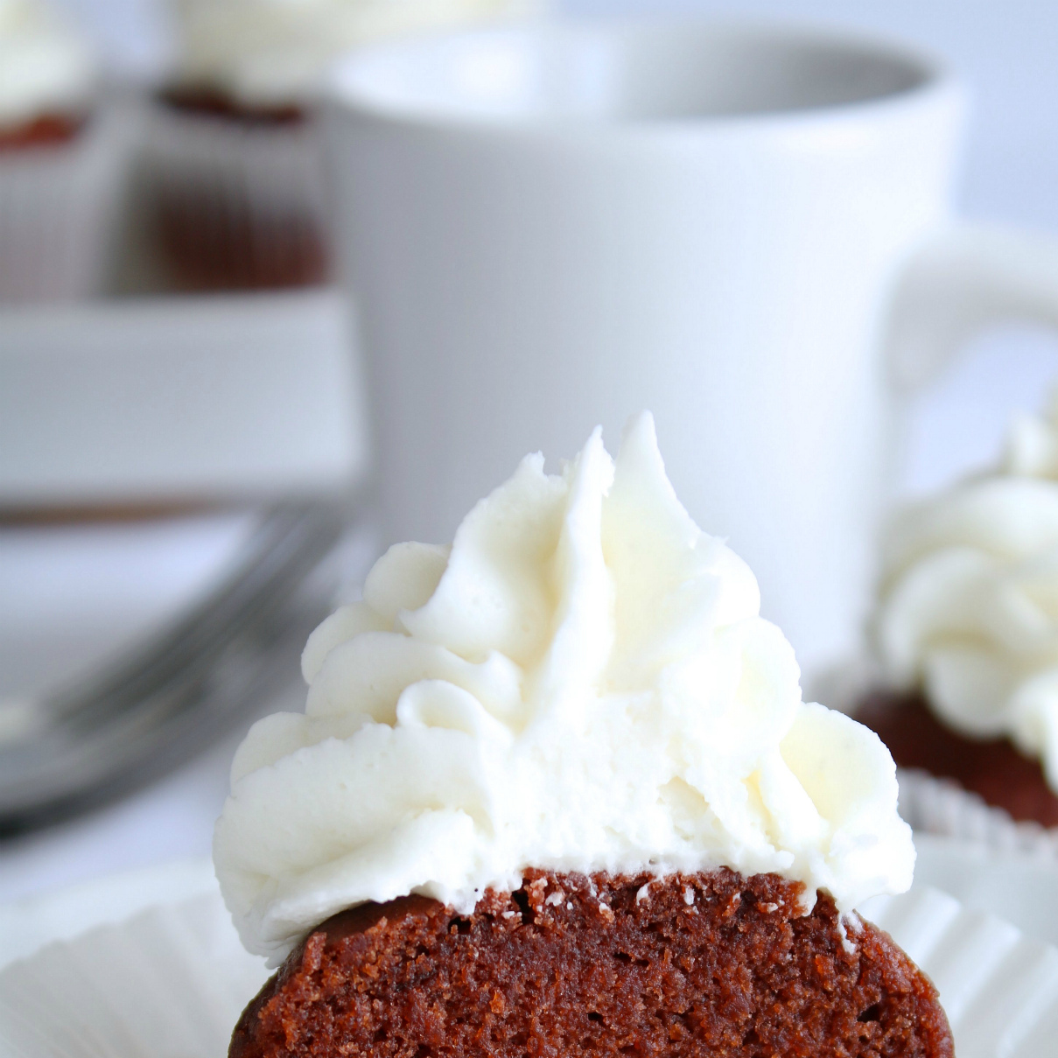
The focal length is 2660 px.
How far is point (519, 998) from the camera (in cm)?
22.3
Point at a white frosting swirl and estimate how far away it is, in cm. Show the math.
Position in the image: (552, 720)
Opposite edges: (236, 763), (867, 731)
Span in pixels = √((867 − 236)² + (763 − 731)²) = 632 px
True span ≈ 5.2 cm
Depth = focal length × true span / span in pixels = 2660 × 5.2 / 632 = 21.9 cm
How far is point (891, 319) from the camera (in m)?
0.34
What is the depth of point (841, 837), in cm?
22.0
